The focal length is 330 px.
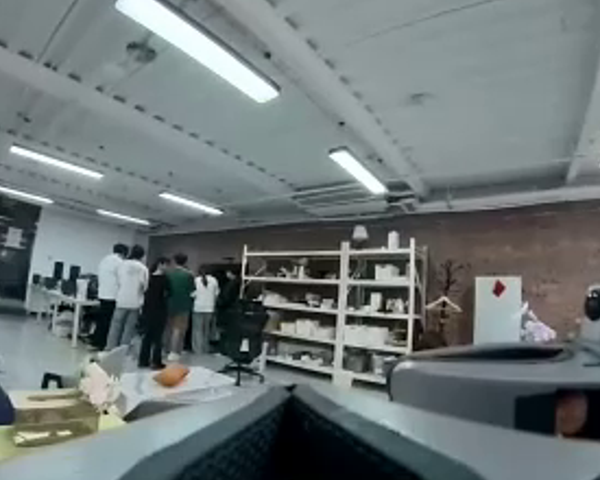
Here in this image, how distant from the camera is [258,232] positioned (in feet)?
19.774

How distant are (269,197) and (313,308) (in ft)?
6.343

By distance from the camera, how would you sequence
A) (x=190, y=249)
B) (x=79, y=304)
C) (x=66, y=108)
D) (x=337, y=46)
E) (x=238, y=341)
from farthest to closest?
(x=190, y=249), (x=79, y=304), (x=238, y=341), (x=66, y=108), (x=337, y=46)

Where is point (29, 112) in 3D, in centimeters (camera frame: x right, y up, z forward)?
(-316.5, 149.0, 301.2)

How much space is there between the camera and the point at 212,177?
194.21 inches

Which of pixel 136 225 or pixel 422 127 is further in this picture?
pixel 136 225

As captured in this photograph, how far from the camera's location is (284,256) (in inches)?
216.21

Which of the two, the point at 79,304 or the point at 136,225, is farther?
the point at 136,225

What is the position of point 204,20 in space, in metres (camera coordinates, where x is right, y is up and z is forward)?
(-0.646, 1.511, 1.946)

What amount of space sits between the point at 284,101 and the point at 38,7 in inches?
85.95

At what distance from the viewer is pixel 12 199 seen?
4.778 meters

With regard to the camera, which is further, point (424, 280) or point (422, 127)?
point (424, 280)

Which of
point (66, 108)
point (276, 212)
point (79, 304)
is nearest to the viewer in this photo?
point (66, 108)

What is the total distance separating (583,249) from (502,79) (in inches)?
108.79

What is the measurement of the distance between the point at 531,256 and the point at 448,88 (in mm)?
2707

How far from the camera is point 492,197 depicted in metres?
4.101

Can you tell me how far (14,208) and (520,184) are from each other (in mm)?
8277

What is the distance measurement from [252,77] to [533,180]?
4.055 metres

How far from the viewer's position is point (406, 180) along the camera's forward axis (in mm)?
4073

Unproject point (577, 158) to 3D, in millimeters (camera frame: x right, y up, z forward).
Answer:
(2975, 844, 2917)

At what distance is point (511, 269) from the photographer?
4.000 m

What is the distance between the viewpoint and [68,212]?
536.4 centimetres

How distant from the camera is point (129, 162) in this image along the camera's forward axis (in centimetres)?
449.8
